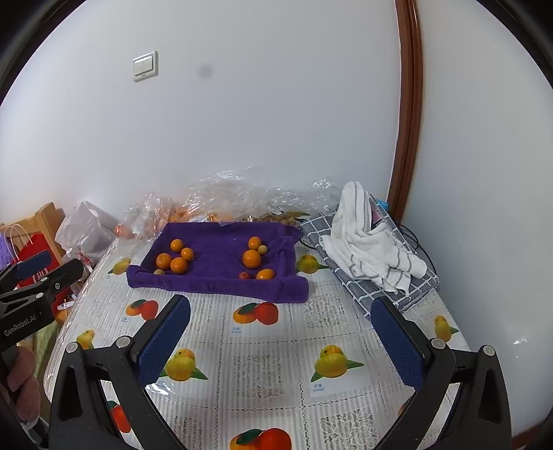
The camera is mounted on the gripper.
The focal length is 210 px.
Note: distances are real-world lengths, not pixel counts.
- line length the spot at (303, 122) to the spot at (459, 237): 52 centimeters
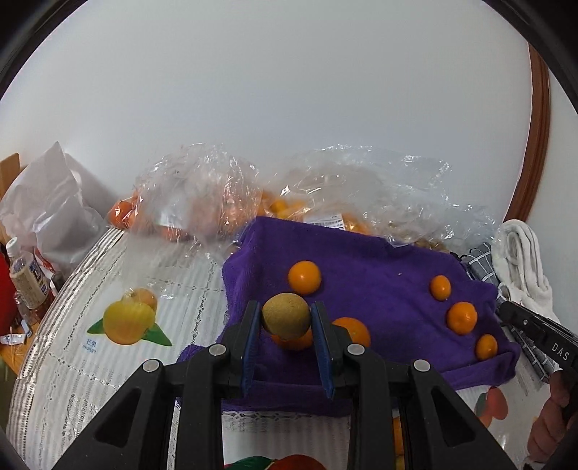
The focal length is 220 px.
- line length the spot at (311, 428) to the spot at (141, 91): 50 centimeters
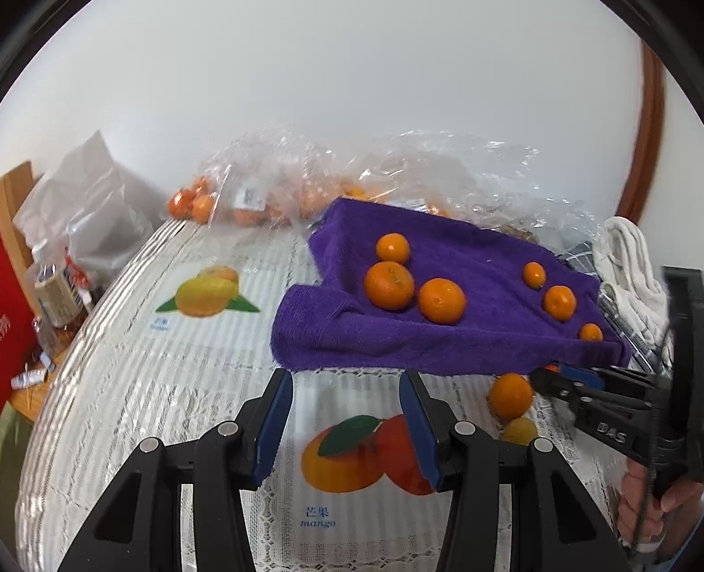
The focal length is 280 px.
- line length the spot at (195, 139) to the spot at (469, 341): 47 centimeters
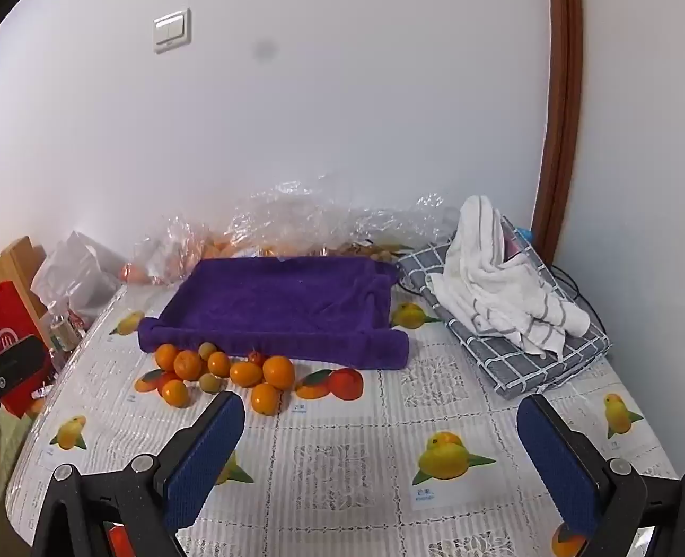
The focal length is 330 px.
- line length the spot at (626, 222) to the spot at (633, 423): 33 centimeters
